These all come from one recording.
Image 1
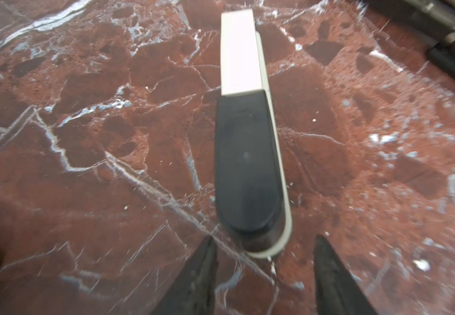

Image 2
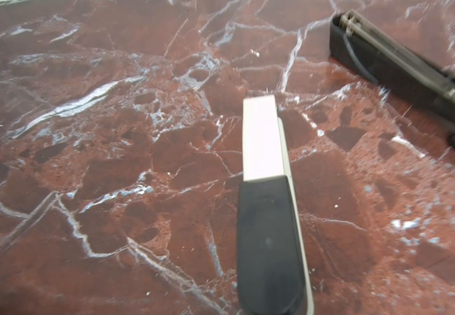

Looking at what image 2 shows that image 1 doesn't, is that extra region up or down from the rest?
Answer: up
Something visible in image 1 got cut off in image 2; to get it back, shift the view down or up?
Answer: down
